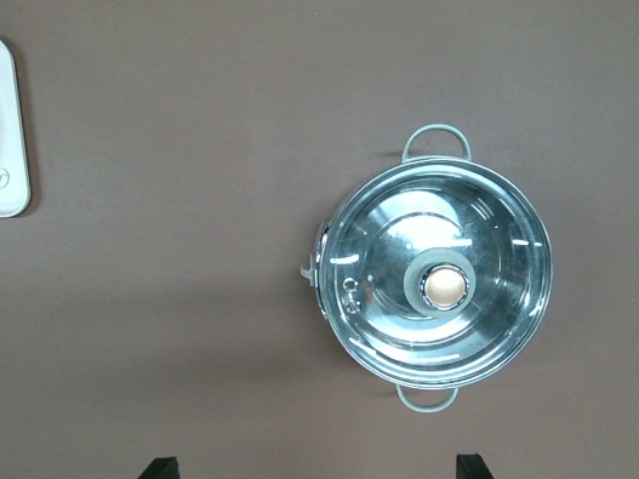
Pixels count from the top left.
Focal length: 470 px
Looking at the pot at [428, 272], how wide is it? No need to be exact.
Just about 0.24m.

What distance separates the pot at [428, 272] from the camera? No need to be exact.
About 0.44m from the camera.

